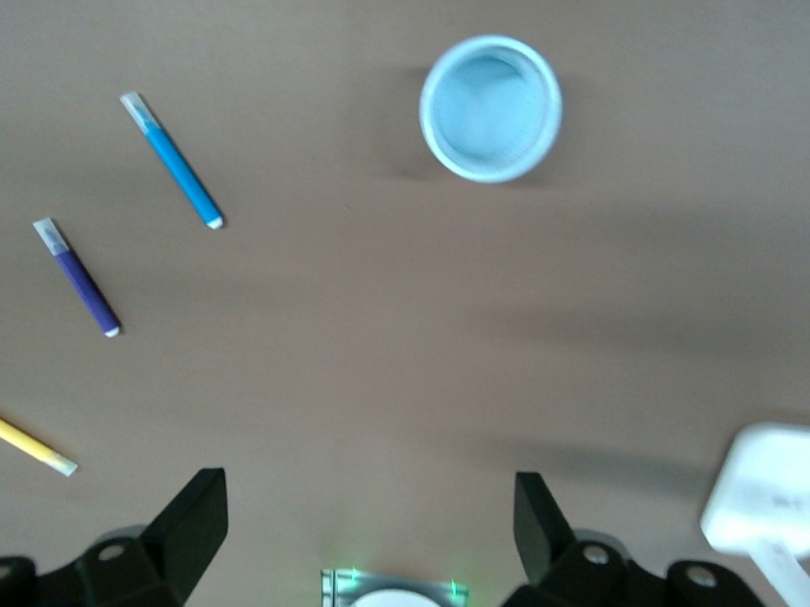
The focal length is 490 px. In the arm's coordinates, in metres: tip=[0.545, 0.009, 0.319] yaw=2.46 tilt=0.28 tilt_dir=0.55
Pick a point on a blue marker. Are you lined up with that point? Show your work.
Blue marker: at (181, 171)
Spot straight below the gripper: (425, 243)
Error right in the image: about -0.225 m
Error up in the image: about 0.067 m
Image right, in the arm's axes = (cos(yaw), sin(yaw)) = (cos(2.46), sin(2.46)) = (-0.777, 0.630)
Image up, in the arm's axes = (-sin(yaw), cos(yaw)) = (-0.630, -0.777)
Move = error right * image right + error up * image up = -0.225 * (-0.777, 0.630) + 0.067 * (-0.630, -0.777) = (0.133, -0.194) m
New position = tip + move = (0.545, 0.009) + (0.133, -0.194) = (0.678, -0.185) m
Distance to move = sqrt(0.133^2 + (-0.194)^2) = 0.235 m
Lined up (within 0.02 m)? 0.235 >= 0.02, so no
